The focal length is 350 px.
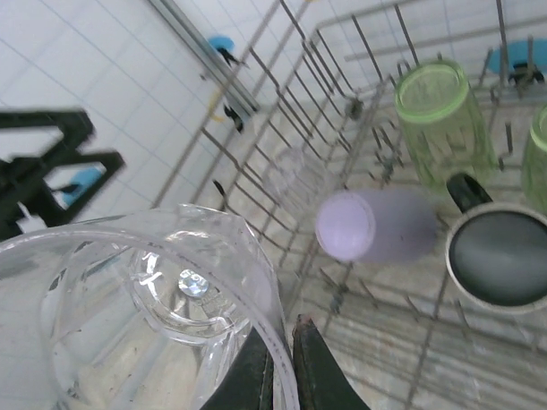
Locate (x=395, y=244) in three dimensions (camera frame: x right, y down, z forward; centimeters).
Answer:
(11.1, 3.6, 31.7)

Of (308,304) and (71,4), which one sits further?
(71,4)

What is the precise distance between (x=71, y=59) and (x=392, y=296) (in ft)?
2.094

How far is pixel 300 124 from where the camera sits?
695 millimetres

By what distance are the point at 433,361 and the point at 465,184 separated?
0.183 metres

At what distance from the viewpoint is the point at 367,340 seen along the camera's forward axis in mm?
396

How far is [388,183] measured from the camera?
1.578 ft

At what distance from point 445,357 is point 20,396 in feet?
1.166

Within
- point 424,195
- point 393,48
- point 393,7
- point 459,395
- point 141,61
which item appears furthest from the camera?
point 141,61

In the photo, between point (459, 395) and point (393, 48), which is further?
point (393, 48)

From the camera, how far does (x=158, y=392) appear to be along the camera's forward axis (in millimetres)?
130

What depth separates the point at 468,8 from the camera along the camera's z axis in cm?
42.7

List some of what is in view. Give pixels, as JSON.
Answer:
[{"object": "clear cup", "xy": [138, 303]}]

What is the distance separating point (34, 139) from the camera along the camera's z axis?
1.926ft

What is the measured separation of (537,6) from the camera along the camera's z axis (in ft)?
1.280

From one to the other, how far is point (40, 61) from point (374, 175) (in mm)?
569

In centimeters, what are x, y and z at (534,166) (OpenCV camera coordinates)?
(22.3, -3.2, 29.3)

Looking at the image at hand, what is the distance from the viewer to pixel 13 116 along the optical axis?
0.173m
